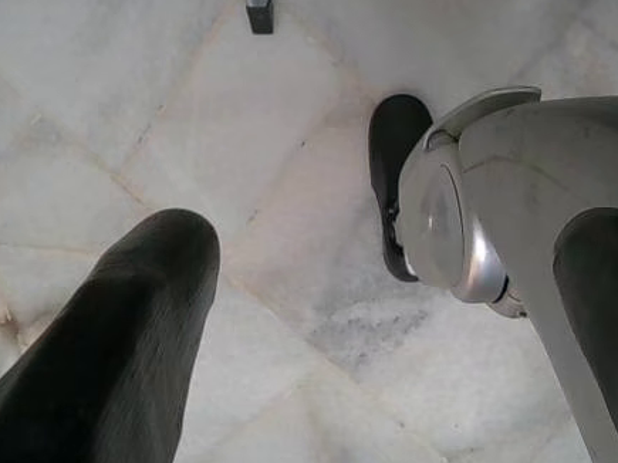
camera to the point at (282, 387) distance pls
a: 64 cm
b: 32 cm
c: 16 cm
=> a: 64 cm
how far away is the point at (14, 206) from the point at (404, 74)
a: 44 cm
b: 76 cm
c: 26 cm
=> a: 44 cm
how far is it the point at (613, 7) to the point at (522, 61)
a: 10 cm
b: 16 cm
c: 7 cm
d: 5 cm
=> a: 10 cm
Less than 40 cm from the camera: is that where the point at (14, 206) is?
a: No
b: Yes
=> a: No
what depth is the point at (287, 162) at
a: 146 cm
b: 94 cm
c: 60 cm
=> c: 60 cm
